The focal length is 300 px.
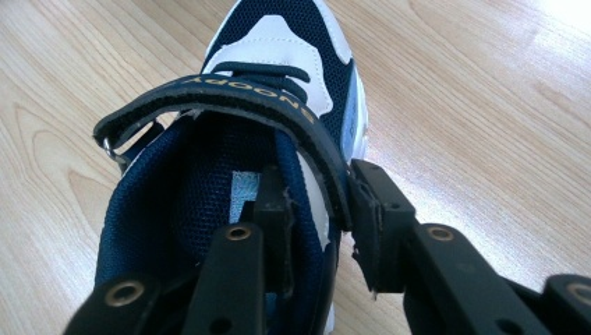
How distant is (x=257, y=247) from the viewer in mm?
65

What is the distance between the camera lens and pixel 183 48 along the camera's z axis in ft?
0.685

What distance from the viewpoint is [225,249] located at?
0.064 meters

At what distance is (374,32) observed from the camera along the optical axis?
195 millimetres

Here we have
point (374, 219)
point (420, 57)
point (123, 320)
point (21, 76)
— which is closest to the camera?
point (123, 320)

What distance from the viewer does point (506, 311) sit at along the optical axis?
0.048 metres

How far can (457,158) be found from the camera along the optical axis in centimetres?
16.8

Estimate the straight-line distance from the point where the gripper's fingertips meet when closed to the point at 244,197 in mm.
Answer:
28

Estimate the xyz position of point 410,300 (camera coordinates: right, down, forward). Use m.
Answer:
(0.028, 0.033, 0.073)

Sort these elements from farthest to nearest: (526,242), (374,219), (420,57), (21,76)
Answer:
(21,76) → (420,57) → (526,242) → (374,219)

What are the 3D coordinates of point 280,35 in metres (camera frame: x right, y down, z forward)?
(-0.006, -0.056, 0.130)

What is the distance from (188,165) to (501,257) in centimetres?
15.5

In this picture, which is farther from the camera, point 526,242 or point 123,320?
point 526,242

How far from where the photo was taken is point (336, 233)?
90 mm

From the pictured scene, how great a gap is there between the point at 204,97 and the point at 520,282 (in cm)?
16.9

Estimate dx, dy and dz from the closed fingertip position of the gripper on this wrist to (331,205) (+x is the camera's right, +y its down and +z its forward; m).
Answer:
(0.002, 0.005, -0.023)

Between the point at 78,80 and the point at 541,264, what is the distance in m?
0.301

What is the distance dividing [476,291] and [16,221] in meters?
0.244

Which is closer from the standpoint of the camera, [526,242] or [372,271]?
[372,271]

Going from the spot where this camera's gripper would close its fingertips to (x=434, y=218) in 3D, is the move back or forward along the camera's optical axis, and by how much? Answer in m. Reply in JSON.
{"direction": "forward", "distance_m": 0.047}

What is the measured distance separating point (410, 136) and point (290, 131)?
0.116 m

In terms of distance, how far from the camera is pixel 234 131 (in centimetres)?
10.1

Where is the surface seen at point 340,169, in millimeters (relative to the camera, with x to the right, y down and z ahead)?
(14, 1, 89)

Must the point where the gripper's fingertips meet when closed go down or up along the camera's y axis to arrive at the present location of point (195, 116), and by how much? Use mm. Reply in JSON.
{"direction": "up", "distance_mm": 22}

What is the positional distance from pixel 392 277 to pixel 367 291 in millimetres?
87

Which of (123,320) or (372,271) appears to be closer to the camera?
(123,320)

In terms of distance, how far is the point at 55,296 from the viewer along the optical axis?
0.171 m
